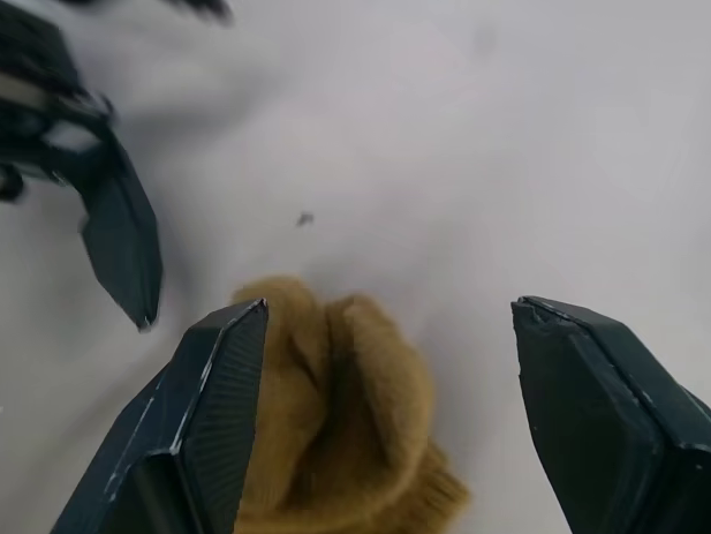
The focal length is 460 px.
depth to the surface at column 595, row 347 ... 7 centimeters.
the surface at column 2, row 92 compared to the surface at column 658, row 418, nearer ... The surface at column 658, row 418.
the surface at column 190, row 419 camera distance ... 6 centimeters.
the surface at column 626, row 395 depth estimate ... 6 centimeters.
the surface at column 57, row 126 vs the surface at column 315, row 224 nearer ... The surface at column 57, row 126.
